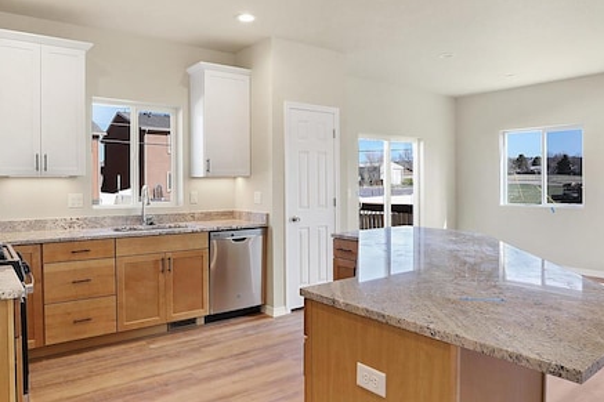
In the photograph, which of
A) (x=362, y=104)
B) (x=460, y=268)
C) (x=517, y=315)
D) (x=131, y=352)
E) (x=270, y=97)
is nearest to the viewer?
(x=517, y=315)

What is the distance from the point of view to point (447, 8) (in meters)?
3.66

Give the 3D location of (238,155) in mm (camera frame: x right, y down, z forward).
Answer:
(-632, -452, 4425)

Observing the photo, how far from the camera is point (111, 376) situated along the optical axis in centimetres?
297

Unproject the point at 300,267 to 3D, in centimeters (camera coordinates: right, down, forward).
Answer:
(-2, 66, 455)

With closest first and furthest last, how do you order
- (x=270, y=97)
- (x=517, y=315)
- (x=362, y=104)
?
(x=517, y=315)
(x=270, y=97)
(x=362, y=104)

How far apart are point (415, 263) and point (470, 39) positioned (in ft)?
10.4

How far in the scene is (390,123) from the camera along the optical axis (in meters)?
6.52

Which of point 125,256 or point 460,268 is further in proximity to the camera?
point 125,256

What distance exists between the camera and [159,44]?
4.23 m

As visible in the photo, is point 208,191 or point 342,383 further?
point 208,191

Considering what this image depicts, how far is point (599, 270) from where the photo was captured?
608cm

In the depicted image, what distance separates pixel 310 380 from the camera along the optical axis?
162 cm

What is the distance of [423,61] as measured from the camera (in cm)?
527

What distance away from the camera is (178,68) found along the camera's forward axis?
437cm

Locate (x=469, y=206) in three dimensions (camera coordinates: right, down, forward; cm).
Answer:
(265, 8, 740)

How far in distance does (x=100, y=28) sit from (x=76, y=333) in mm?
2573

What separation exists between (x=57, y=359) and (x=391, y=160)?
5.02m

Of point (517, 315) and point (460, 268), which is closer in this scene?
point (517, 315)

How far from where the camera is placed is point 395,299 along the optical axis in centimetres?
151

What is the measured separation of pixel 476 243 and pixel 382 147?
156 inches

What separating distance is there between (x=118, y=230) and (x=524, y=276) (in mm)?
3067

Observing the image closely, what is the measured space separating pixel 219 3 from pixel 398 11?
145 centimetres
